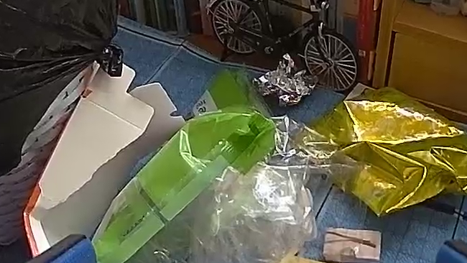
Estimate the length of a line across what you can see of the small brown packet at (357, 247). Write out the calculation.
True size: about 4.6 cm
Edges: (321, 245), (381, 249)
Apparent size = sqrt((381 - 321)^2 + (249 - 245)^2) = 60 px
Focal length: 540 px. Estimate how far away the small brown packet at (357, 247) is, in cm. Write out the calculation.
Depth = focal length * true size / apparent size = 540 * 4.6 / 60 = 41.4 cm
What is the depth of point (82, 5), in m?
0.28
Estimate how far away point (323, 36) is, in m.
0.52
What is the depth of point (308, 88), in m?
0.54
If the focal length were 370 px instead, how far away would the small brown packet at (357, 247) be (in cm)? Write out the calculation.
Depth = focal length * true size / apparent size = 370 * 4.6 / 60 = 28.4 cm
